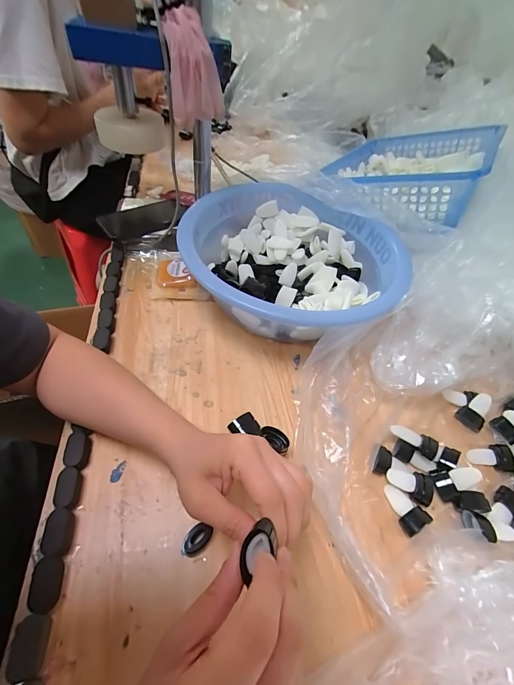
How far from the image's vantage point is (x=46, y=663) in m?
0.235

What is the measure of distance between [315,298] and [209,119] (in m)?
0.292

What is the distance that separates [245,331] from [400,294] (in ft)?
0.734

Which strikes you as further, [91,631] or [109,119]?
[109,119]

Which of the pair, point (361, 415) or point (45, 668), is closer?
point (45, 668)

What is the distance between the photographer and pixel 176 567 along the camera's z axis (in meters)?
0.282

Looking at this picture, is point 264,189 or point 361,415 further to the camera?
point 264,189

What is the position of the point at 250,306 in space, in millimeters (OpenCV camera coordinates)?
(-8, -42, 358)

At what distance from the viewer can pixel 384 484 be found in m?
0.352

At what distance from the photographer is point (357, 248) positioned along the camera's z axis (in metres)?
0.560

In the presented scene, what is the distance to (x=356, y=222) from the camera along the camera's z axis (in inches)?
22.11

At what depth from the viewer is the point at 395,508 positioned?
1.107ft

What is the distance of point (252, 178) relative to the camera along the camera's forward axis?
0.588 meters

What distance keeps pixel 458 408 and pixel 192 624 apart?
1.363 ft

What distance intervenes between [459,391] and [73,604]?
1.659 ft

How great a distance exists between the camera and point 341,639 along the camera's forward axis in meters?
0.258

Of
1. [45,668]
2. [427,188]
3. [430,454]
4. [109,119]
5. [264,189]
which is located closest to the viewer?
[45,668]

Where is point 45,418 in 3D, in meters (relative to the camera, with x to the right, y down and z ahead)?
(-0.344, 0.123, 0.495)

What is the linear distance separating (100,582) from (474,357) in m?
0.486

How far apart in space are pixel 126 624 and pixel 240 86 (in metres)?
1.466

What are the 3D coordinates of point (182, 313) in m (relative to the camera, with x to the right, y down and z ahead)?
(-0.120, -0.047, 0.492)

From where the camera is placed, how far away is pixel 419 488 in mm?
342

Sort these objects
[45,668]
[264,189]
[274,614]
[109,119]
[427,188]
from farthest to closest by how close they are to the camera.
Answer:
[264,189] → [427,188] → [109,119] → [45,668] → [274,614]
